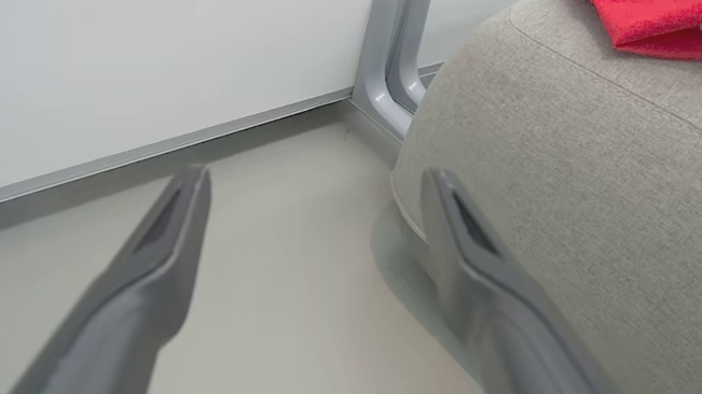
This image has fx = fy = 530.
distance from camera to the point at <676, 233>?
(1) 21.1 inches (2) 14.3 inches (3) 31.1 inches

2

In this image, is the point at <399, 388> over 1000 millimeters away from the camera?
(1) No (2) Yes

1

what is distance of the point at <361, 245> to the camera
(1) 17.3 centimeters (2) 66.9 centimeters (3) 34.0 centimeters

2

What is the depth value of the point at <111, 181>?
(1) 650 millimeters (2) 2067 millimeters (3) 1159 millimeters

1

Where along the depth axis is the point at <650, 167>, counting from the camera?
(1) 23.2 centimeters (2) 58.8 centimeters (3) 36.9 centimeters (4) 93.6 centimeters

3

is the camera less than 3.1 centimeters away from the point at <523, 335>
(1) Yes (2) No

2

